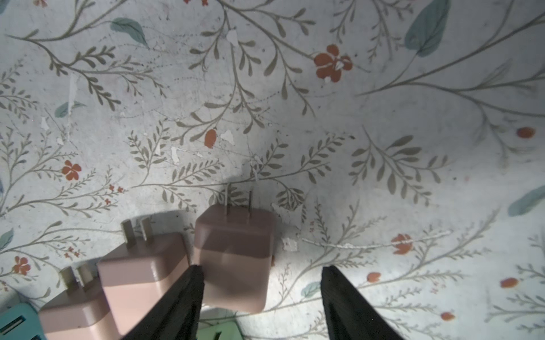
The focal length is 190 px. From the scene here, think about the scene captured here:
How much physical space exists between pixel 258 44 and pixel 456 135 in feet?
0.385

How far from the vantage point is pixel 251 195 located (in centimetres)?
12.0

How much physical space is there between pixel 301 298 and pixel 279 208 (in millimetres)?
58

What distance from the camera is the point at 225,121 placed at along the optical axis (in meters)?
0.116

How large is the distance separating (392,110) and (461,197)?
5.9 centimetres

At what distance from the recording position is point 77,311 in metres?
0.113

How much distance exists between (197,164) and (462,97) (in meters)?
0.151

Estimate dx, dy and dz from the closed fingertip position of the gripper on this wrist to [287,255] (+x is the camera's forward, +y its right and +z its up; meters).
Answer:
(0.027, 0.013, -0.002)

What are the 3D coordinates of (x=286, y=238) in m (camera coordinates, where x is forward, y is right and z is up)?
(0.121, 0.013, -0.042)

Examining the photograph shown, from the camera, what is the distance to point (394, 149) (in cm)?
10.7

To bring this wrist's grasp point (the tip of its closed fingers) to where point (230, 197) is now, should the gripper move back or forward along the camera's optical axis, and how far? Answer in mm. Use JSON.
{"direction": "forward", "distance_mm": 26}

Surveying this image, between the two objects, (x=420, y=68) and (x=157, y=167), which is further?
(x=157, y=167)

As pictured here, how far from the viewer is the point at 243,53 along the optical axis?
110mm

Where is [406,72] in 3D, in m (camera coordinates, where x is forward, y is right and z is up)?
(0.101, 0.074, 0.047)

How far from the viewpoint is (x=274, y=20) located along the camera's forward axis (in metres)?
0.106

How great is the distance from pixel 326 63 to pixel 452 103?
69 millimetres

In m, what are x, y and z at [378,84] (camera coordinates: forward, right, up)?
(0.104, 0.061, 0.042)

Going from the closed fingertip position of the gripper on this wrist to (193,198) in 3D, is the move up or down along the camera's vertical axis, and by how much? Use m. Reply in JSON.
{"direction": "up", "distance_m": 0.032}

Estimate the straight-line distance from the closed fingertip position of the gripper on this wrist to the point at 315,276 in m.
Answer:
0.042

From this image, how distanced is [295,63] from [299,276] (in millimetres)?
121

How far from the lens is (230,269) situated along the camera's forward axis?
0.306 feet

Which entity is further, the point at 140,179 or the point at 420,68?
the point at 140,179

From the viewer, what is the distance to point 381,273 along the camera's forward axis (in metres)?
0.116

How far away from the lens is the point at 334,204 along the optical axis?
4.51 inches

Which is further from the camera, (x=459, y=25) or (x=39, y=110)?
(x=39, y=110)
